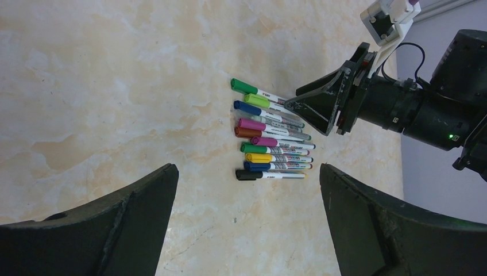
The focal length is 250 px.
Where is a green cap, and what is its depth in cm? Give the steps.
Location: (239, 85)
Opposite edges: (230, 82), (255, 93)
Size in pixels = √((255 − 230)² + (93 − 82)²) = 27 px
True size ≈ 3.9 cm
Depth = focal length × true size ÷ size in pixels = 250 × 3.9 ÷ 27 = 36.1 cm
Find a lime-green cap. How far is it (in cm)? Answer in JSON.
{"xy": [254, 100], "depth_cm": 34.1}
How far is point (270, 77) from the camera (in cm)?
38.1
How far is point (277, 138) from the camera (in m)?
0.360
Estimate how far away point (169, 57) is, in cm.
27.8
